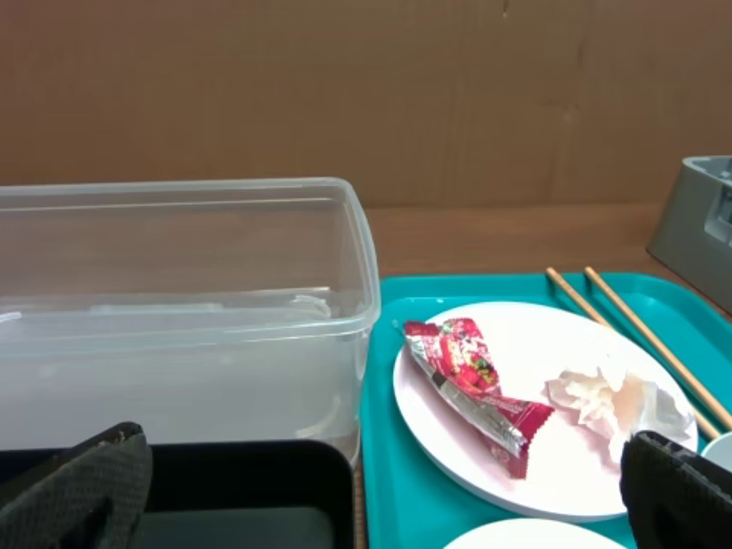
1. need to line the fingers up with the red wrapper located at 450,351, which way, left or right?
right
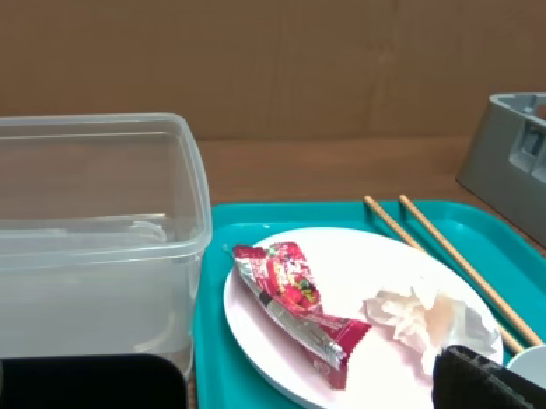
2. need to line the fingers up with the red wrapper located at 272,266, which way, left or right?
right
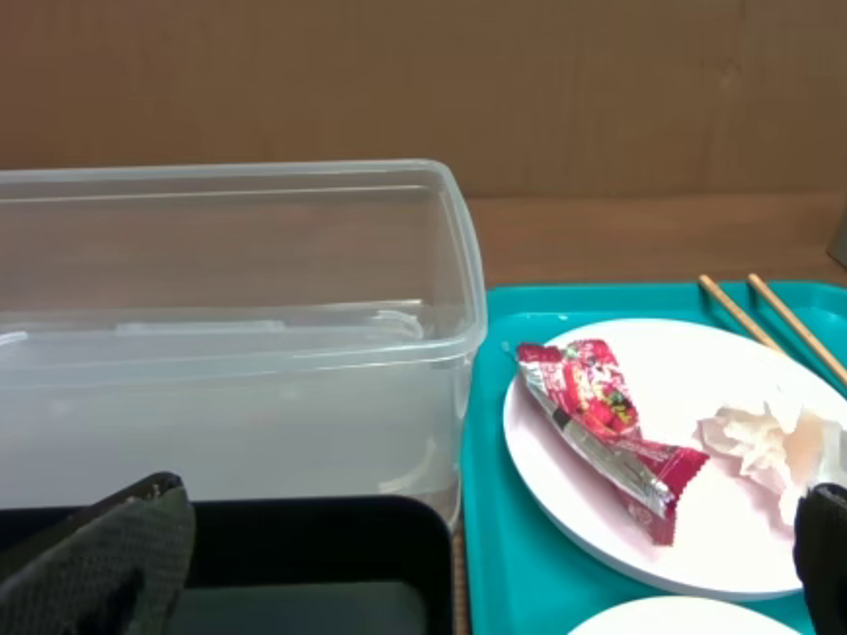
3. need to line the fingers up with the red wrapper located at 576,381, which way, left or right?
right
